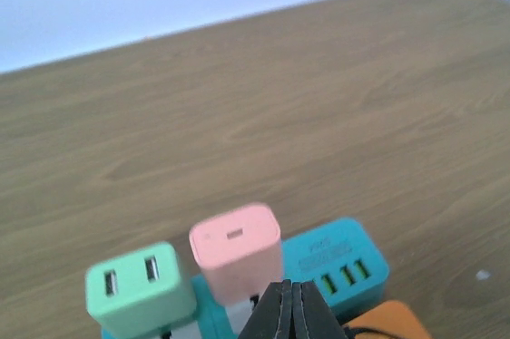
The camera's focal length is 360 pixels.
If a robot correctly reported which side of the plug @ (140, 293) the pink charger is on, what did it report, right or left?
right
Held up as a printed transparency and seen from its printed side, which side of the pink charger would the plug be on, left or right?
left
